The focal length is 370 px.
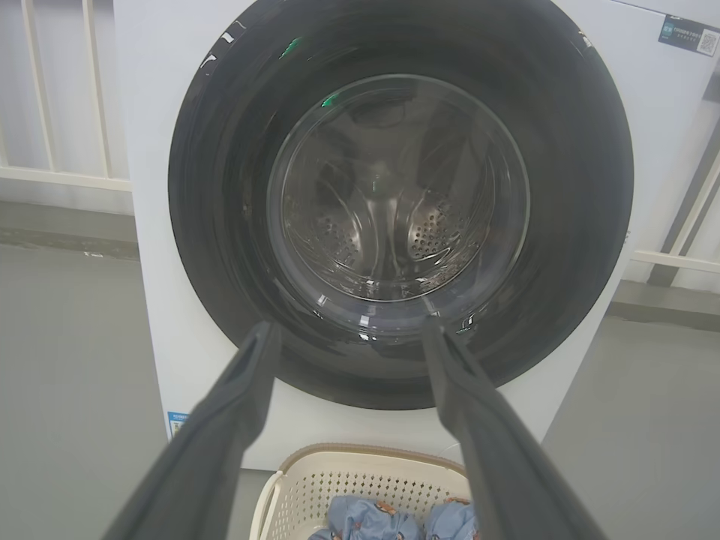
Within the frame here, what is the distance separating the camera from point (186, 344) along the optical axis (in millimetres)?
493

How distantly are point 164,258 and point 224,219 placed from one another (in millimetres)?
102

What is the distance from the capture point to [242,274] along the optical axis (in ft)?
1.426

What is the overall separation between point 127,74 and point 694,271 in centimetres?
190.7

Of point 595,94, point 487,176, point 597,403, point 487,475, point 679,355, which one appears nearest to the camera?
point 487,475

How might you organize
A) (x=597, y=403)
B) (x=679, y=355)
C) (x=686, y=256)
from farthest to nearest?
(x=686, y=256) → (x=679, y=355) → (x=597, y=403)

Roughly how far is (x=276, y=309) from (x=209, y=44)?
11.13 inches

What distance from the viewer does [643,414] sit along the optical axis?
2.898 feet

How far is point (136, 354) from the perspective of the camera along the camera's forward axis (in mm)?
851

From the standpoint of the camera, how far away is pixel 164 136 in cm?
39.5

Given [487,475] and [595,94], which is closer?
[487,475]

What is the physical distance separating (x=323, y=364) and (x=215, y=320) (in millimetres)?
142

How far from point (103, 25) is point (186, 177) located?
1.100m

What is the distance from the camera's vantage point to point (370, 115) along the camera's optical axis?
1.316 ft

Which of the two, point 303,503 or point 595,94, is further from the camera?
point 303,503

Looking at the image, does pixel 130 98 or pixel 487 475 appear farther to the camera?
pixel 130 98

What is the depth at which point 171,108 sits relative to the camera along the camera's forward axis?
0.384 meters

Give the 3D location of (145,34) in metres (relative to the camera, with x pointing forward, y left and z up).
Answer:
(0.358, 0.204, 0.225)

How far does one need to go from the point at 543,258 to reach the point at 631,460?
0.636 metres

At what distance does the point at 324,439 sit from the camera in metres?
0.563

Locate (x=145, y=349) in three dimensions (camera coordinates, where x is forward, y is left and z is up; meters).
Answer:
(0.856, 0.497, -0.186)

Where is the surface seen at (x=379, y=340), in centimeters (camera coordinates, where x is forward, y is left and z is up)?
(48.1, -2.6, -9.2)

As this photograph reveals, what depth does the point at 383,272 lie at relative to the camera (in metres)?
0.498
